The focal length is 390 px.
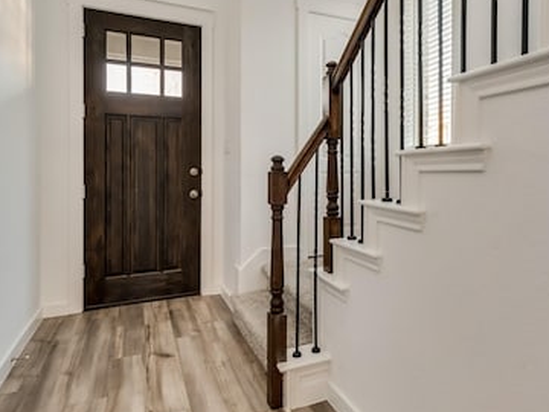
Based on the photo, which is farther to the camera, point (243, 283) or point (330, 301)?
point (243, 283)

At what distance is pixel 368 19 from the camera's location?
1447 millimetres

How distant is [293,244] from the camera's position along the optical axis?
3.04 meters

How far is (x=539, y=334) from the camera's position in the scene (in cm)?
85

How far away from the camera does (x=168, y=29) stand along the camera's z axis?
130 inches

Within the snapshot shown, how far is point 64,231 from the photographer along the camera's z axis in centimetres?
325

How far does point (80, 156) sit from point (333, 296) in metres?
2.39

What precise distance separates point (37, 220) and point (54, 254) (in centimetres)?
29

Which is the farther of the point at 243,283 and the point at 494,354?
the point at 243,283

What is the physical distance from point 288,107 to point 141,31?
140 cm

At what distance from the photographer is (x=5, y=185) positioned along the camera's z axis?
241 cm

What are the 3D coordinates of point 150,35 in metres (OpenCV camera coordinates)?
(-1.00, -1.42, 3.28)

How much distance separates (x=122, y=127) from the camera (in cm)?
328

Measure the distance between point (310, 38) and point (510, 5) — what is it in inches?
56.9

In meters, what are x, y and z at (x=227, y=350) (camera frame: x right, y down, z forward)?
(-0.26, 0.86, 2.52)

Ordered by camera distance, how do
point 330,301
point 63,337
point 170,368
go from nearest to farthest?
point 330,301 → point 170,368 → point 63,337

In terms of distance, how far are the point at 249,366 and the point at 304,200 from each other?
1260 mm

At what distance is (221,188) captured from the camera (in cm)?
347

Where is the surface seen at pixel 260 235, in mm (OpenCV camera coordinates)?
(-83, 209, 2998)

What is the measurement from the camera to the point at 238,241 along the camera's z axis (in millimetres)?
3021

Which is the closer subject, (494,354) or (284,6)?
(494,354)

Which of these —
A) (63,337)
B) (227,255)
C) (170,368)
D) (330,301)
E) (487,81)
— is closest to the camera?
(487,81)

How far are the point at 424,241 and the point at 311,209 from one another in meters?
1.86
